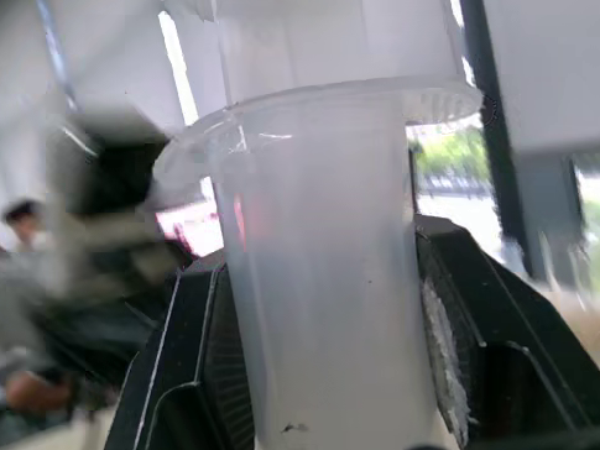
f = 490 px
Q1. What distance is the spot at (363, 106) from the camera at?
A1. 0.075 meters

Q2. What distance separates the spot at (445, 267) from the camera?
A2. 0.073 meters

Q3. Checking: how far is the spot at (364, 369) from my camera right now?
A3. 0.080 meters

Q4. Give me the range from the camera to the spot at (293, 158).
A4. 0.075 meters

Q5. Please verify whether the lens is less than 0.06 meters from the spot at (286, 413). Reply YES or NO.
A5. NO

